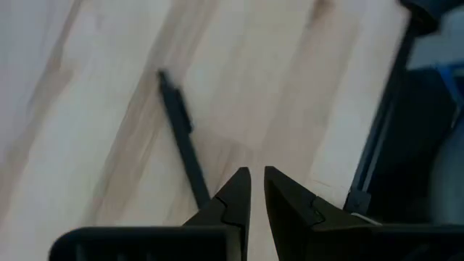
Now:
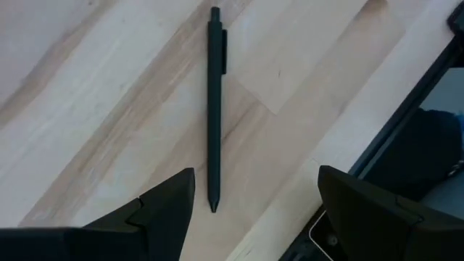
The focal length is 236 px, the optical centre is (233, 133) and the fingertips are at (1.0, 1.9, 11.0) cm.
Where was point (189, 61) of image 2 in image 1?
[152, 130]
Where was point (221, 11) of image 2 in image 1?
[168, 72]
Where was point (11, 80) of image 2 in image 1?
out of view
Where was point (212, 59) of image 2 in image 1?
[173, 121]
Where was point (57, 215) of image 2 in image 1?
out of view
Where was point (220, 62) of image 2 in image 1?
[182, 123]
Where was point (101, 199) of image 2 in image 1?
out of view
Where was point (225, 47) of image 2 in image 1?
[184, 106]
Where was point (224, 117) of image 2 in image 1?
[206, 172]
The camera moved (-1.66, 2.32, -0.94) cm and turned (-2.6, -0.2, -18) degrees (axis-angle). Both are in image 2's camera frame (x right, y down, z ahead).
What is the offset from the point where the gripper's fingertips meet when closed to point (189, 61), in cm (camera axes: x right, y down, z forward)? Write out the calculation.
In image 1: (152, 130)
Lens distortion: small
Corrected for the turn = (152, 130) rotated by (2.6, 0.2, 18) degrees = (159, 95)
Disparity in y = 95 - 61 = 34 px
Pixels from centre = 95 - 133 = -38 px
Depth = (focal length * move down - pixels from centre * move ahead) / disparity = (236 * 2.32 - (-38) * (-0.94)) / 34 = (547.52 - 35.72) / 34 = 511.8 / 34 = 15.1 cm
Right of the camera = (x - centre x) * depth / focal length = (189 - 233) * 15.1 / 236 = -2.8 cm
Down from the camera = (y - centre y) * depth / focal length = (61 - 133) * 15.1 / 236 = -4.6 cm
Offset = (right, down, depth) - fingertips = (-2.8, -4.6, 15.1) - (1.0, 1.9, 11.0) = (-3.8, -6.5, 4.1) cm
Between the fingers? no
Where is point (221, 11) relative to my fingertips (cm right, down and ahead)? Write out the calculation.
In image 1: (168, 72)
Lens distortion: small
Corrected for the turn = (168, 72) rotated by (2.6, 0.2, 18) degrees = (192, 43)
Disparity in y = 43 - 11 = 32 px
Pixels from centre = 43 - 133 = -90 px
Depth = (focal length * move down - pixels from centre * move ahead) / disparity = (236 * 2.32 - (-90) * (-0.94)) / 32 = (547.52 - 84.6) / 32 = 462.92 / 32 = 14.5 cm
Right of the camera = (x - centre x) * depth / focal length = (221 - 233) * 14.5 / 236 = -0.7 cm
Down from the camera = (y - centre y) * depth / focal length = (11 - 133) * 14.5 / 236 = -7.5 cm
Offset = (right, down, depth) - fingertips = (-0.7, -7.5, 14.5) - (1.0, 1.9, 11.0) = (-1.7, -9.4, 3.5) cm
Between the fingers? no
